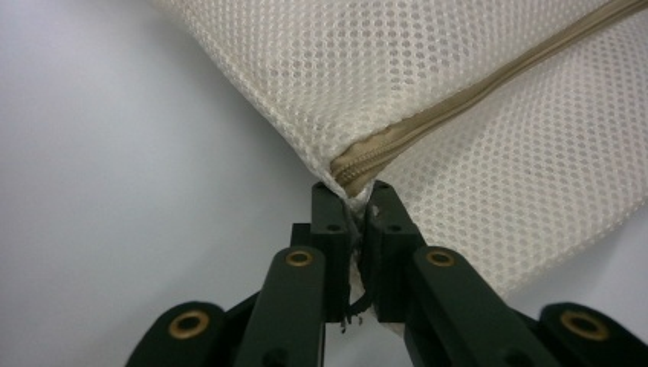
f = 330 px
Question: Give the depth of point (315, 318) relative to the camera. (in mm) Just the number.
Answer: 55

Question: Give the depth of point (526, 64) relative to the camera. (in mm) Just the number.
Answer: 151

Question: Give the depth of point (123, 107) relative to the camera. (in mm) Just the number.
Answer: 180

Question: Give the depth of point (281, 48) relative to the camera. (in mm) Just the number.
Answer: 117

